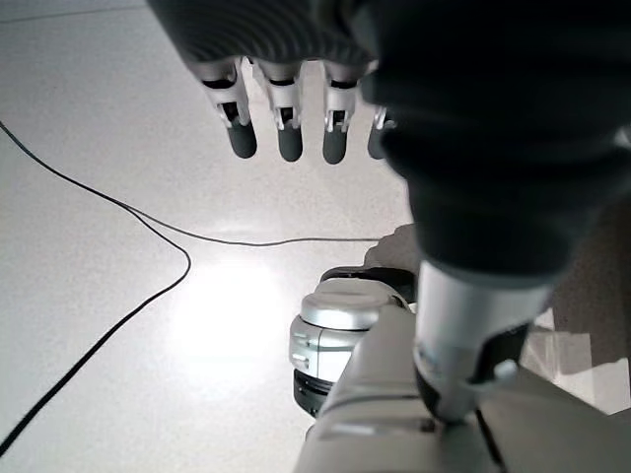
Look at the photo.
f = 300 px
Between pixel (604, 223) and pixel (83, 214), which is further from where the shot was taken?
Pixel (83, 214)
Along the viewing direction, how far away is pixel (46, 417)? (Unit: cm)
Roughly 71.7 centimeters
distance from camera to pixel (175, 344)? (Unit: cm)
Roughly 66.4 centimeters
Camera-to-pixel (316, 212) range? (Unit: cm)
Roughly 65.5 centimeters
